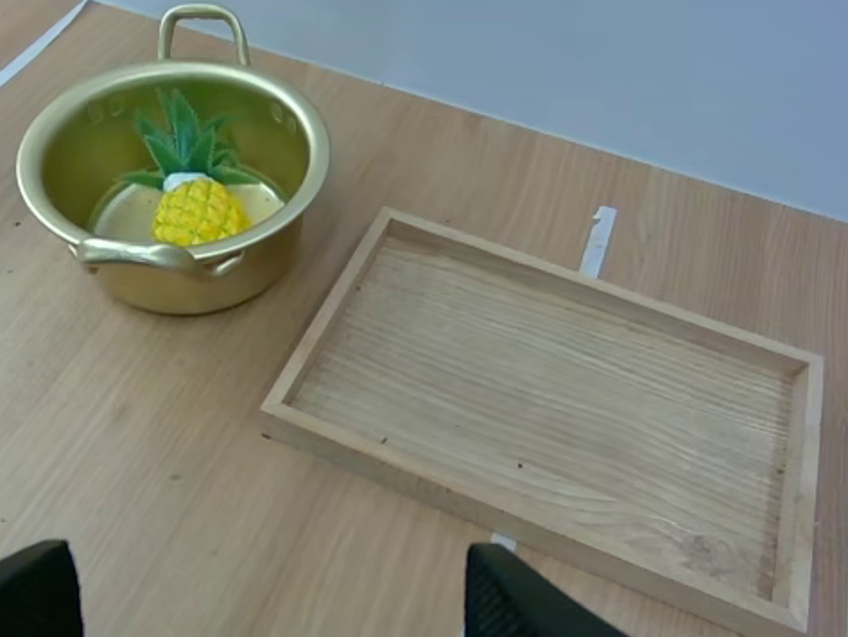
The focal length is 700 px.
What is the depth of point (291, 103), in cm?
39.6
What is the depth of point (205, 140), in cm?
39.2
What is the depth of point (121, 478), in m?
0.344
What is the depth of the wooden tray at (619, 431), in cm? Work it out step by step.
True size ≈ 25.9 cm
Opposite edges: (322, 307), (813, 508)
Apparent size = √((813 - 322)² + (508 - 307)²) = 531 px
Distance = focal length · true size / apparent size = 700 · 25.9 / 531 = 34.1 cm
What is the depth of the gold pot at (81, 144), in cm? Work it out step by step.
True size ≈ 15.8 cm
Opposite edges: (101, 76), (275, 278)
Apparent size = √((275 - 101)² + (278 - 76)²) = 267 px
Distance = focal length · true size / apparent size = 700 · 15.8 / 267 = 41.4 cm
